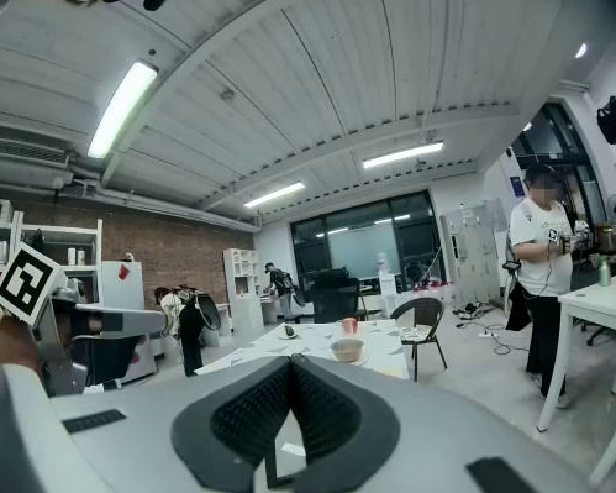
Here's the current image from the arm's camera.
Taking depth into account, the spot at [188, 204] and the spot at [172, 335] are 8.9 ft apart.
In this image, the depth of the spot at [267, 232] is roughly 16.7 ft.
The spot at [172, 335] has a depth from the camera of 7.0 ft.
The camera's distance to the spot at [188, 204] comes out to 11.6 ft.
The spot at [401, 229] lies at a distance from the spot at [448, 282] of about 5.1 ft.
